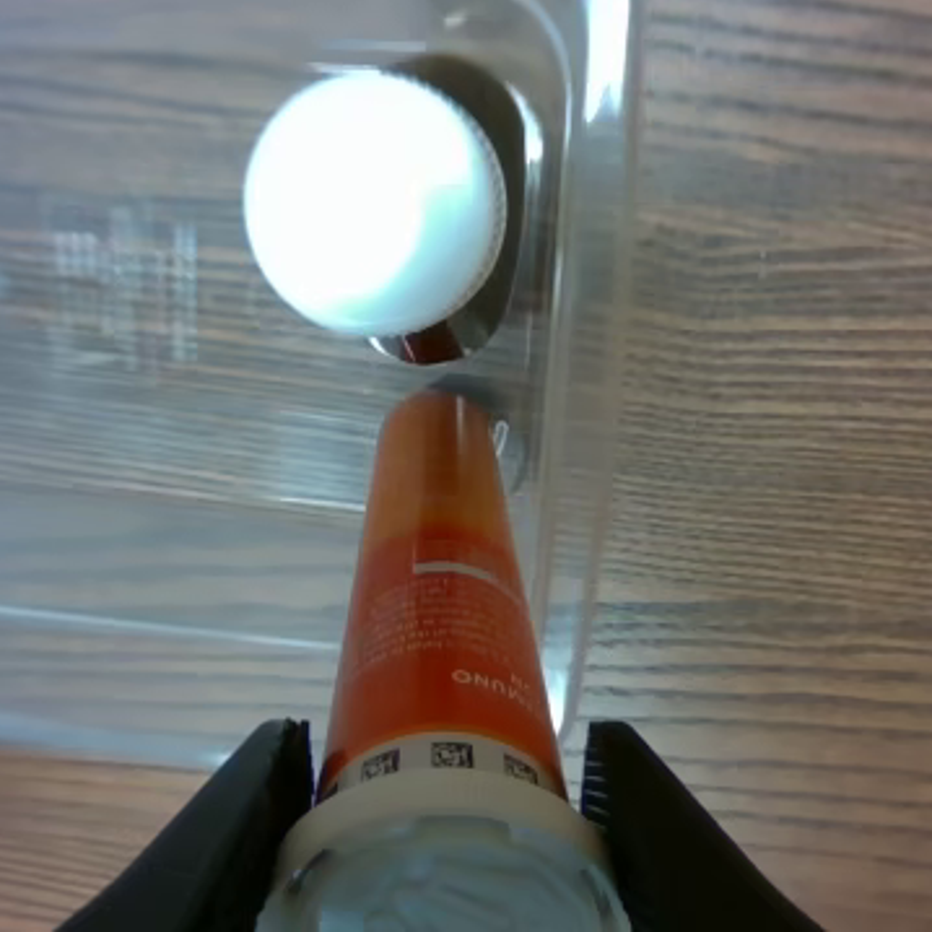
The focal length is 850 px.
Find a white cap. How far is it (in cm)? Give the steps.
Pixel: (375, 180)
Edge pixels: (375, 71), (375, 336)
Span in pixels = 336 − 71 = 265 px
Physical span ≈ 3.0 cm
Distance = focal length × physical span / span in pixels = 850 × 3.0 / 265 = 9.6 cm
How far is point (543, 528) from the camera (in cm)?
22.7
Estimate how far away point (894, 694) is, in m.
0.22
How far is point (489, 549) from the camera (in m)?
0.12
